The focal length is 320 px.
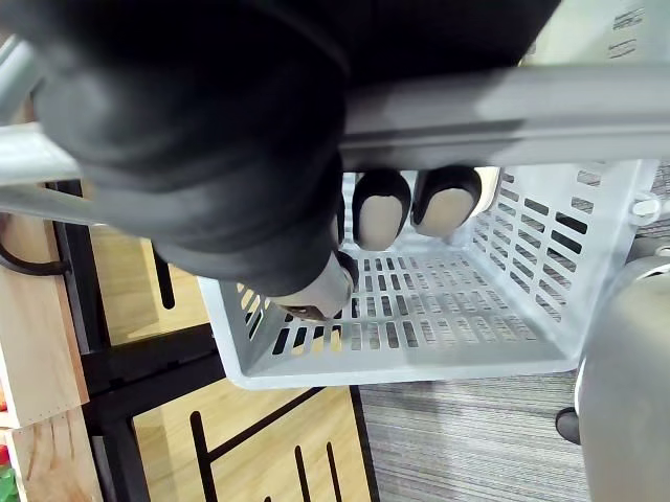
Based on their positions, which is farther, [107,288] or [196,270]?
[107,288]

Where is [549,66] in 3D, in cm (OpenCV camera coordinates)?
(5.0, -4.4, 7.0)

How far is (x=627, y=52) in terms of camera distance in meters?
0.159

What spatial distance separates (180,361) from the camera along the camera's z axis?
0.475 m

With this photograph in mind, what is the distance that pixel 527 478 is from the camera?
74.3 cm

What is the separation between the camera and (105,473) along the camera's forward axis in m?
0.373

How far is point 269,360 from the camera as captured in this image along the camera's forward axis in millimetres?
246

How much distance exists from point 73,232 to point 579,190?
0.503 meters

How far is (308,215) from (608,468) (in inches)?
8.38

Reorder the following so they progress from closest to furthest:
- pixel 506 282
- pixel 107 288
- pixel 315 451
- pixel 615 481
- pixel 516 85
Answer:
1. pixel 516 85
2. pixel 615 481
3. pixel 506 282
4. pixel 107 288
5. pixel 315 451

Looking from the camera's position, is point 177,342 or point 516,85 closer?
point 516,85

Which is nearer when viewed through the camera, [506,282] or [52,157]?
[52,157]

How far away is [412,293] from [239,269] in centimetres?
25.4

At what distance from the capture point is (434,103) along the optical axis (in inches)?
2.76

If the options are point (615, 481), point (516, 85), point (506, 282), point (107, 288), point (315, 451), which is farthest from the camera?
point (315, 451)

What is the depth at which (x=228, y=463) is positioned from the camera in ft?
1.682

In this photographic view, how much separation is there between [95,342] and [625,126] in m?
0.493

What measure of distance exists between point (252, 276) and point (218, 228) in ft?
0.053

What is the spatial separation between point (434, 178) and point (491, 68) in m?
0.027

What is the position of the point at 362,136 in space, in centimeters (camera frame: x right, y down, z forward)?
(0.9, -3.0, 7.5)

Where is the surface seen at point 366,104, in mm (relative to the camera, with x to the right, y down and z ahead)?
(9, -36, 71)

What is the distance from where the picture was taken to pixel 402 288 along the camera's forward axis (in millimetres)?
314

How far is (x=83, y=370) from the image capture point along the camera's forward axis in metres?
0.371
